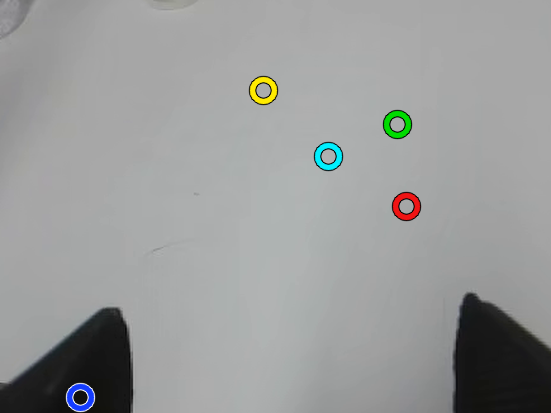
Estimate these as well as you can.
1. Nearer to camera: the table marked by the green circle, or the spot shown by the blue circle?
The spot shown by the blue circle
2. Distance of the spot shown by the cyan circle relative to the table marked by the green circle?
2.2 in
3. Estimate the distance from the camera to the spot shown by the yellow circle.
18.3 in
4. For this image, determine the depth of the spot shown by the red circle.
15.6 in
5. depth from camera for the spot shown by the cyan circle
16.7 in
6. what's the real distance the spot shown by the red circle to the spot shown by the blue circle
12.7 in
